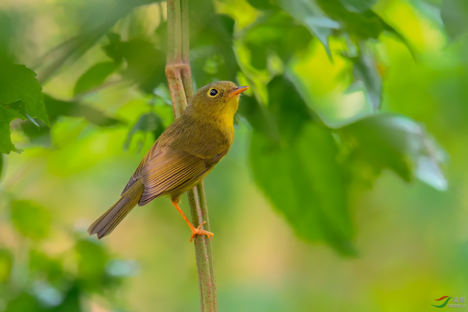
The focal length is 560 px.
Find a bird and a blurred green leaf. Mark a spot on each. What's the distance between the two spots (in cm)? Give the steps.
Bird: at (180, 156), depth ≈ 30.2 cm
Blurred green leaf: at (302, 170), depth ≈ 35.6 cm
Difference across the image ≈ 7.3 cm
Depth difference = 35.6 − 30.2 = 5.4 cm
Straight-line distance = √(difference across the image² + depth difference²) = √(7.3² + 5.4²) = 9.1 cm
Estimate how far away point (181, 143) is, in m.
0.30
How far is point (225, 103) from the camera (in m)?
0.31
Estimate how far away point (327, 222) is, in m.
0.35
